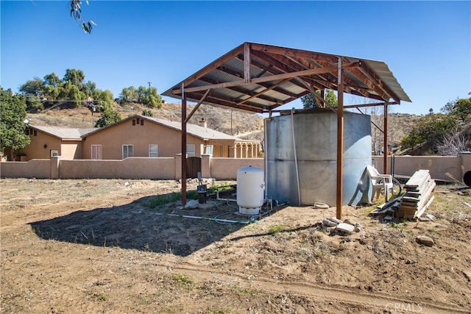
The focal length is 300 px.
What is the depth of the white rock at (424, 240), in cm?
490.4
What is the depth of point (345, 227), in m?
5.523
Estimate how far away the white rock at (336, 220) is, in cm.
596.5
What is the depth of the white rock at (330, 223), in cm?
586.7
